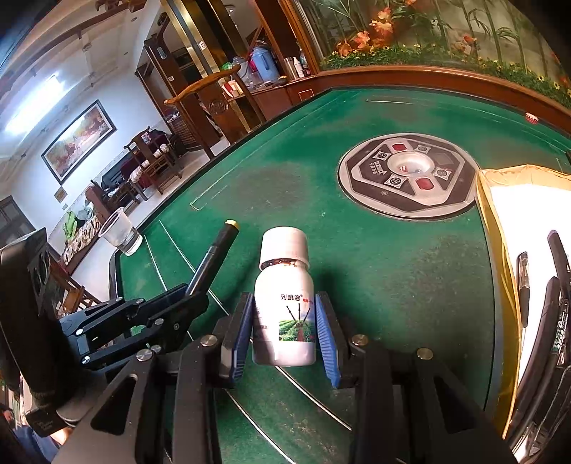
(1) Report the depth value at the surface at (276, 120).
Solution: ~0.517 metres
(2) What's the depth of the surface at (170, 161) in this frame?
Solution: ~2.938 metres
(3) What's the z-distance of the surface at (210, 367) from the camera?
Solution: ~0.066 metres
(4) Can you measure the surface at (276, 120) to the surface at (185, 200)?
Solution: ~0.316 metres
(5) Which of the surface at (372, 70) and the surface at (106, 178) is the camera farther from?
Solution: the surface at (106, 178)
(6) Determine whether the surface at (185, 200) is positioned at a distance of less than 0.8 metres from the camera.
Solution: yes
